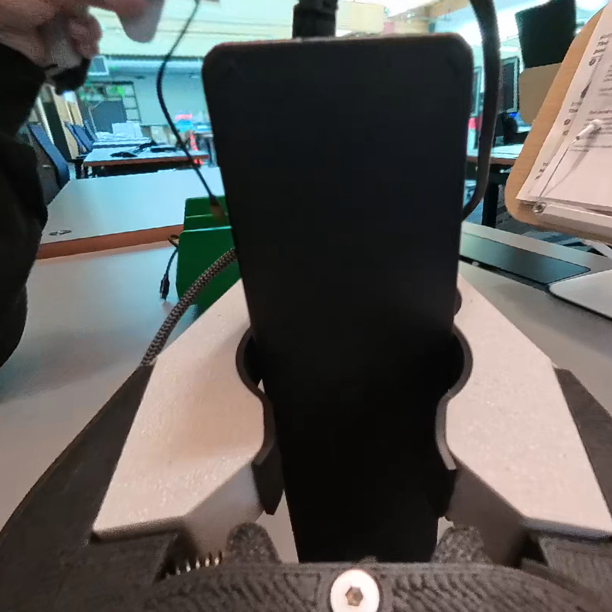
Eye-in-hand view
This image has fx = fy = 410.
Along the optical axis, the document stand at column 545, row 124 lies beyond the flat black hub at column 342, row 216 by 33.7 centimeters.
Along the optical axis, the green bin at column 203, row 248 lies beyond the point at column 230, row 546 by 35.3 centimeters.
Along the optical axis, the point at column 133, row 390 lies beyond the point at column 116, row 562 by 2.8 centimeters.
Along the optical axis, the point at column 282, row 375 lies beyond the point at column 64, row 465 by 2.2 centimeters.
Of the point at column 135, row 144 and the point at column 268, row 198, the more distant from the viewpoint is the point at column 135, row 144.
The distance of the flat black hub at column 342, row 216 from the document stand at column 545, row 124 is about 45.7 centimeters.
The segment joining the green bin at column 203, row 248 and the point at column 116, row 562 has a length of 37.1 centimeters.
